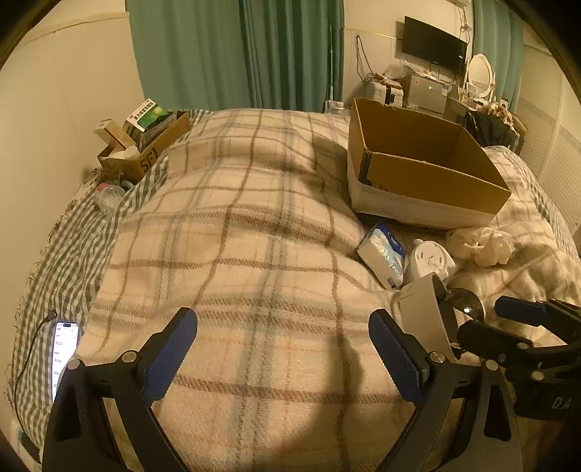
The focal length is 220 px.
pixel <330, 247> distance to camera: 21 cm
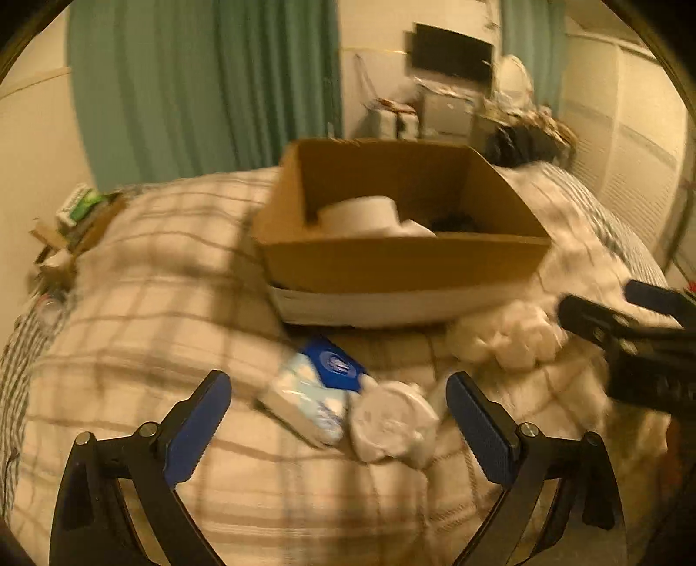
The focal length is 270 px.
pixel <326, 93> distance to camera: 169 cm
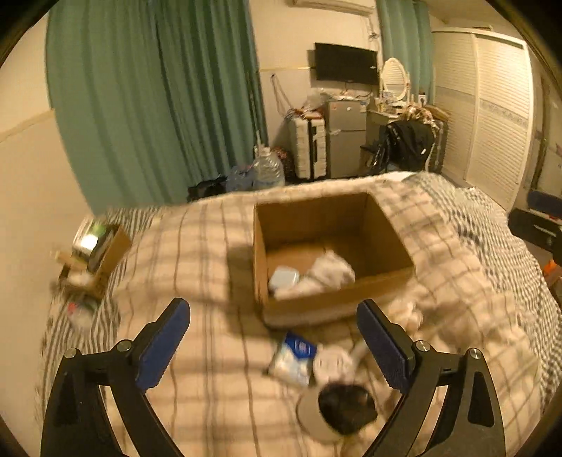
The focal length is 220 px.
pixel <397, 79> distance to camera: 163 cm
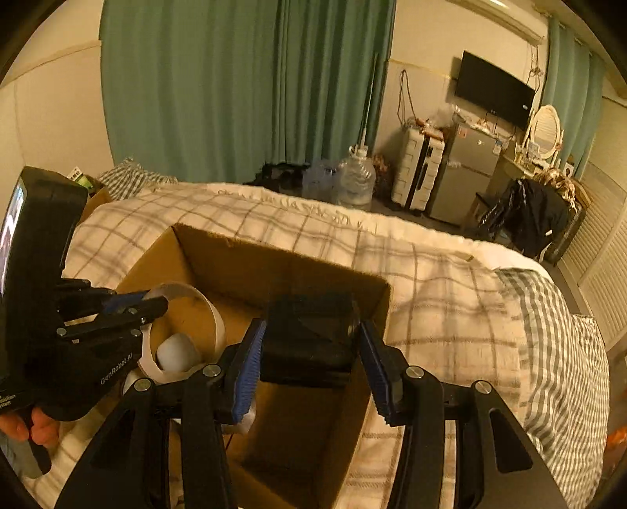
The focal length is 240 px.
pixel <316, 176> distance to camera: 173 cm
